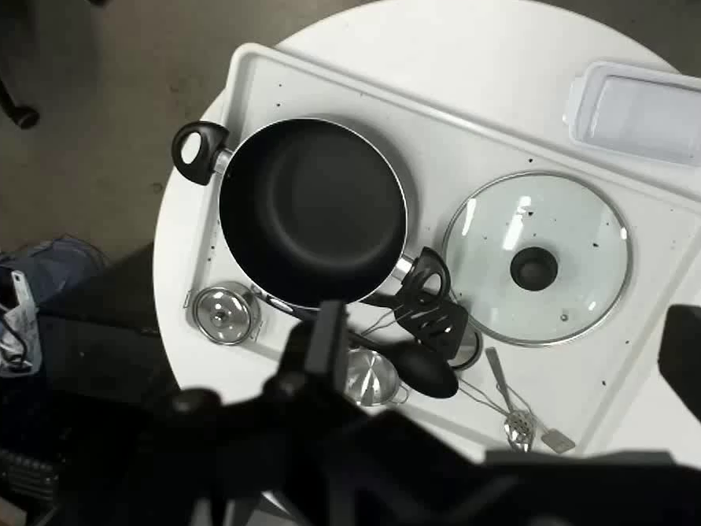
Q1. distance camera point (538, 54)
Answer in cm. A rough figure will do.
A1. Approximately 69 cm.

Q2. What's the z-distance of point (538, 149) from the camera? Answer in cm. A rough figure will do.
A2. Approximately 72 cm.

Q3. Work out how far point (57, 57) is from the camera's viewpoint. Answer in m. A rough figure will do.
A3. Approximately 1.73 m.

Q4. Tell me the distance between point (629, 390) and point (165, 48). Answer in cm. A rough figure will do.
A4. Approximately 145 cm.

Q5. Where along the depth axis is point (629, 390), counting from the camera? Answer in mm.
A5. Approximately 783 mm.

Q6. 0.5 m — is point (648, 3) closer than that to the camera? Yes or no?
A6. No.

